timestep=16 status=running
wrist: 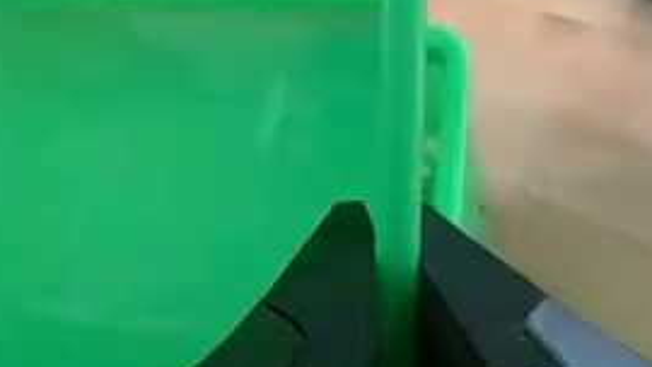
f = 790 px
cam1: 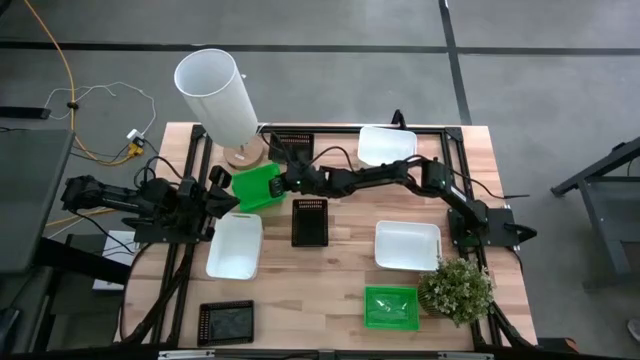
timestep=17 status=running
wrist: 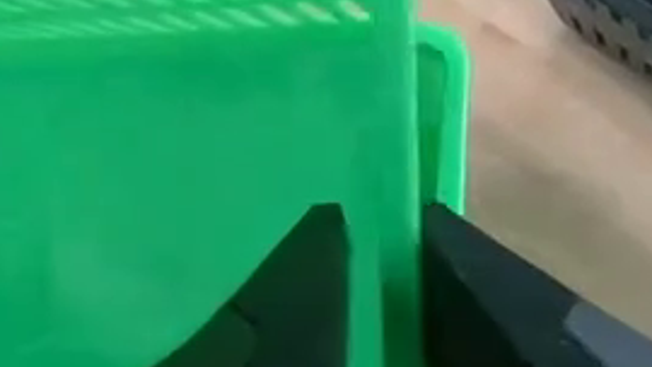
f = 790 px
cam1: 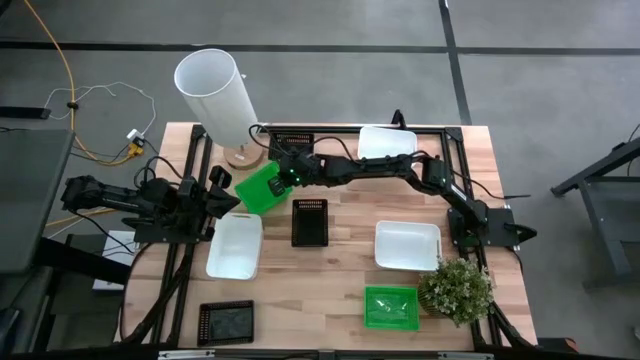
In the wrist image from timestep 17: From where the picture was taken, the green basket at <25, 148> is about 14.5cm away.
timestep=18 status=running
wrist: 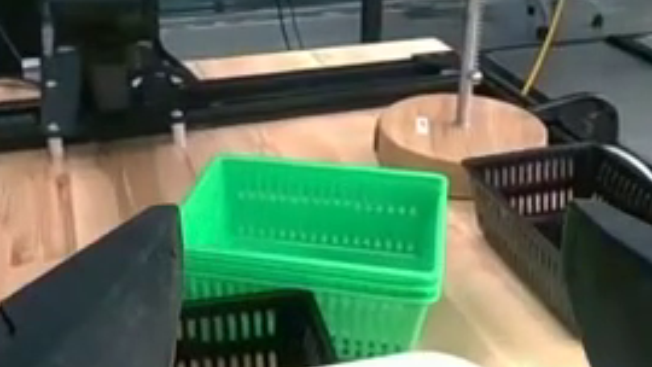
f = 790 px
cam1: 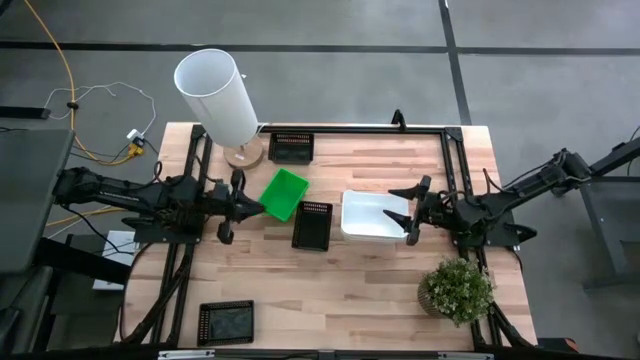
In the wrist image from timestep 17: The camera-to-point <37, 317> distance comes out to 15.0cm.
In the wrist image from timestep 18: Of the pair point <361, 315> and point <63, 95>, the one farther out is point <63, 95>.
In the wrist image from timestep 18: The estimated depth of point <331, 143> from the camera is 70.2cm.
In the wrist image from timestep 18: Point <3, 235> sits 56.2cm from the camera.
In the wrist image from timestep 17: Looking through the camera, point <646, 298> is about 18.1cm away.
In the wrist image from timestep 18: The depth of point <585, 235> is 10.1cm.
